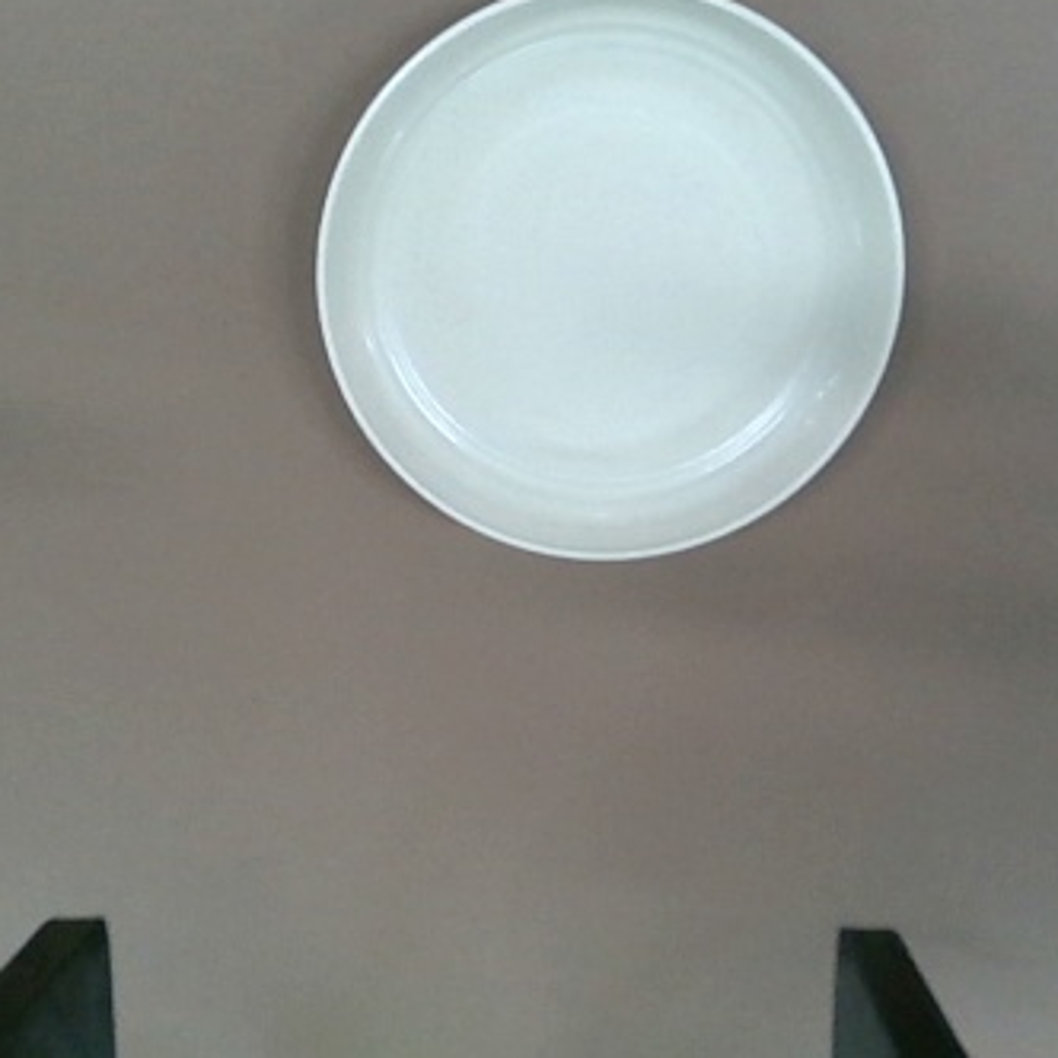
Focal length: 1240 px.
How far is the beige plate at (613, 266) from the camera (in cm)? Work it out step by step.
Real span ≈ 19.7 cm
Edge pixels: (317, 269), (903, 269)
Span in pixels = 903 − 317 = 586 px
Depth = focal length × real span ÷ span in pixels = 1240 × 19.7 ÷ 586 = 41.7 cm
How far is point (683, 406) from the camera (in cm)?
45.5
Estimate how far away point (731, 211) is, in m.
0.426
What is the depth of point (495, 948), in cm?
55.8
